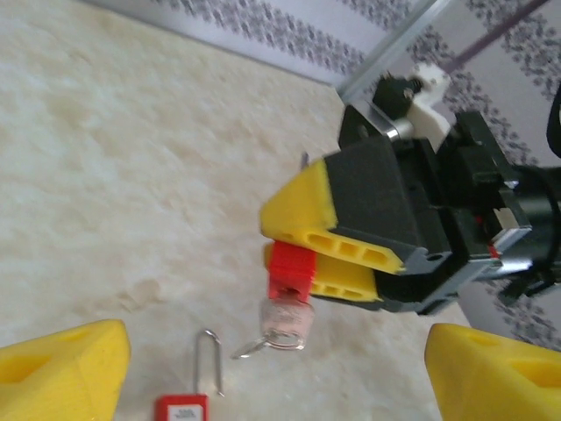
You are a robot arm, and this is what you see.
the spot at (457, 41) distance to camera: 70.3cm.
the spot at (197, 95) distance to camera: 51.9cm.
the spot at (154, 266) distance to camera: 33.8cm.
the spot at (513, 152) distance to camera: 64.1cm.
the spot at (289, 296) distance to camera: 15.9cm.
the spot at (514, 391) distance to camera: 6.1cm.
